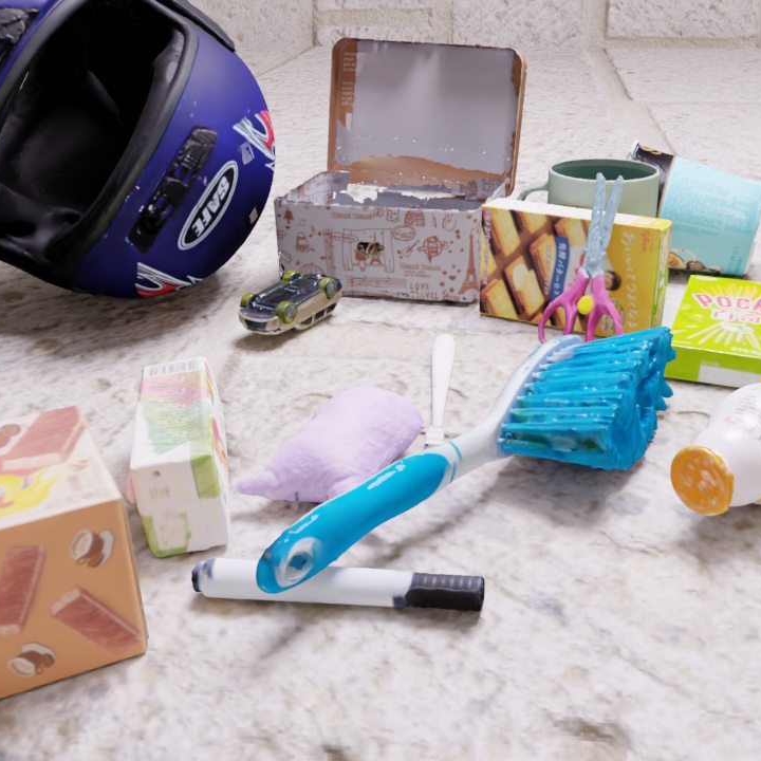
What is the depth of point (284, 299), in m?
0.708
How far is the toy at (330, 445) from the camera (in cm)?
52.5
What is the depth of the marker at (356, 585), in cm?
43.0
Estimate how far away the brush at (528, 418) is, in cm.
50.3
